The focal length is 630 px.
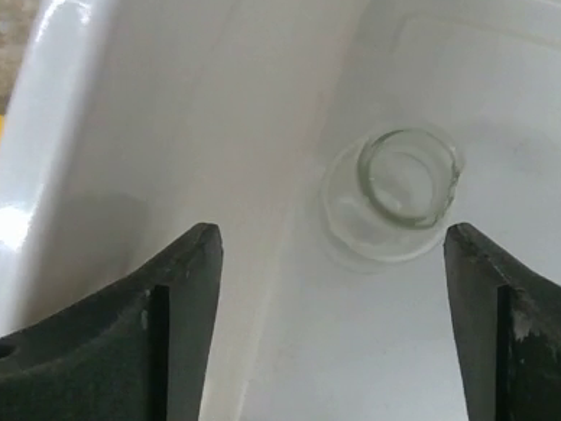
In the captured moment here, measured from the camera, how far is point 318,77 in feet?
0.836

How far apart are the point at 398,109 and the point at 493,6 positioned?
59 mm

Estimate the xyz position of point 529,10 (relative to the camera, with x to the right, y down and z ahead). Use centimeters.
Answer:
(10.5, -8.4, 24.8)

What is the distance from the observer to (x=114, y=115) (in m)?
0.110

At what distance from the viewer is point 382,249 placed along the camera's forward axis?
266 millimetres

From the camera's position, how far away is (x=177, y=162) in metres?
0.142

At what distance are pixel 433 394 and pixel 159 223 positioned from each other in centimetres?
17.1

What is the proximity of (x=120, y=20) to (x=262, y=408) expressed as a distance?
0.706 ft

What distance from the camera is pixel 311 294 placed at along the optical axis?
273mm

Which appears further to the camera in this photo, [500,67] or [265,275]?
[265,275]

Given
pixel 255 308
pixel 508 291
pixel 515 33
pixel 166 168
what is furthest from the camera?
pixel 255 308

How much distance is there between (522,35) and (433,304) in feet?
0.393

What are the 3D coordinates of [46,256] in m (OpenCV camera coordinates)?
(-0.038, 0.007, 0.107)

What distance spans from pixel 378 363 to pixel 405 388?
1.6cm

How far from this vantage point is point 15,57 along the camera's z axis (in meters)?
0.295

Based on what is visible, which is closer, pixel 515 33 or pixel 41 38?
pixel 41 38

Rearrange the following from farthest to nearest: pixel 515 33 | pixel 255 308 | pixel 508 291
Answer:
pixel 255 308 → pixel 515 33 → pixel 508 291

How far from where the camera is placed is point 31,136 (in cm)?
10.2

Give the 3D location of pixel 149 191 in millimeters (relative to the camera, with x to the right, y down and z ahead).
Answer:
(-27, -4, 132)

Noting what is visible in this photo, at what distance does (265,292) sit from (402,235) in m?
0.065

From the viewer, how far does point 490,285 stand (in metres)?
0.106

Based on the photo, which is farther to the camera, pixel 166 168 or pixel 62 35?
pixel 166 168

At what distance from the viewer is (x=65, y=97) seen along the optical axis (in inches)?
3.95
